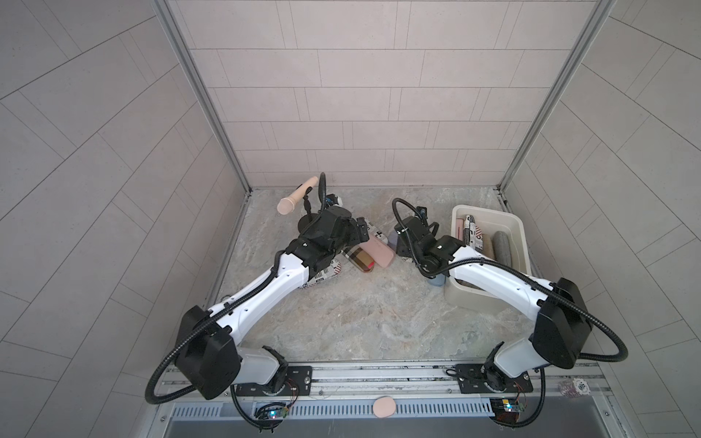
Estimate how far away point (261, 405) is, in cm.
71.7
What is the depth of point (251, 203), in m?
1.17
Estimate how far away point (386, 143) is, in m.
1.09
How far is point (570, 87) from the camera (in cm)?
87.5
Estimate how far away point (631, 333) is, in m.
0.67
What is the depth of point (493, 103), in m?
0.96
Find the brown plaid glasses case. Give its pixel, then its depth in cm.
(355, 253), 96.4 cm
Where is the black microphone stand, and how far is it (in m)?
(307, 205), 0.986 m
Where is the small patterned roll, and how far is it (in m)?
(576, 387), 0.674 m
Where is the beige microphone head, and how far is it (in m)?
(286, 205), 0.824 m
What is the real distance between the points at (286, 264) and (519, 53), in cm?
92.8
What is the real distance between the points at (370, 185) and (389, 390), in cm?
80.2
